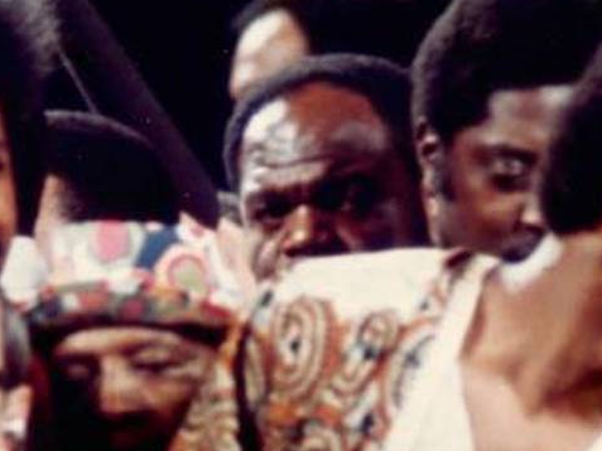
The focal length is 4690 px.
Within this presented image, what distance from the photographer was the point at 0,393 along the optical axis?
5516 millimetres

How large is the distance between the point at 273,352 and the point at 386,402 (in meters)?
0.15

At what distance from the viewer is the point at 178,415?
5.63 meters

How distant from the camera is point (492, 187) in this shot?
5869 millimetres

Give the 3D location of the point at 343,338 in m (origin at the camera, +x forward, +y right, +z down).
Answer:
(5.69, 0.05, 0.14)

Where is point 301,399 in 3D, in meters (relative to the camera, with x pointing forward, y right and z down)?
(5.65, 0.00, 0.21)

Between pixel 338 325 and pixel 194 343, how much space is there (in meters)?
0.18

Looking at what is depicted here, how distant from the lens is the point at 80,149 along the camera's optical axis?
5990 millimetres

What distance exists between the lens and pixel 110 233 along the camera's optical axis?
5788mm

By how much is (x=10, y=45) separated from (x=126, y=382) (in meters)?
0.48

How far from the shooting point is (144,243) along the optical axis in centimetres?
577

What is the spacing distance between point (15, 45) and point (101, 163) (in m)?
0.25

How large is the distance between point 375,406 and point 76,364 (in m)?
0.37

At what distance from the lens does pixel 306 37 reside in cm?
633

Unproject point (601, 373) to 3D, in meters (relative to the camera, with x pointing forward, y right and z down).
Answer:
(5.62, 0.36, 0.18)

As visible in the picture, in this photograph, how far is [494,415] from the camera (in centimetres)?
567

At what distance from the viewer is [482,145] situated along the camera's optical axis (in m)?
5.90

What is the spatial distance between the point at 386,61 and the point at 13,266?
2.29ft
